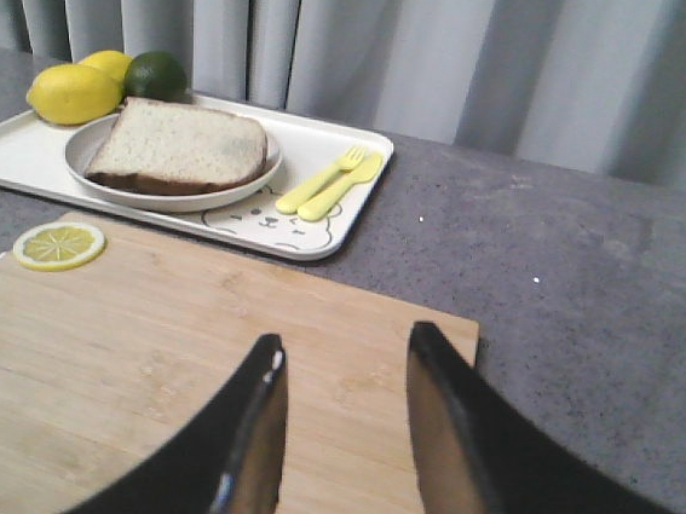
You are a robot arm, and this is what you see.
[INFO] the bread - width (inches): 5.4
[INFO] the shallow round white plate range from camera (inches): 22.3
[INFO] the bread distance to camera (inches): 20.4
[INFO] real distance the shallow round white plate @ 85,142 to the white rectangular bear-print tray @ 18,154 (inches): 2.7
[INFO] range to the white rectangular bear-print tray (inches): 22.6
